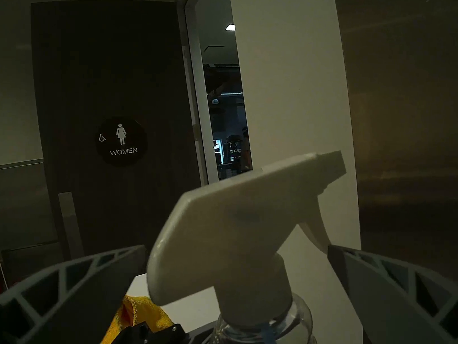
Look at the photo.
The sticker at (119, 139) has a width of 0.305 m.
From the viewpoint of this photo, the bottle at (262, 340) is 0.105 m away.
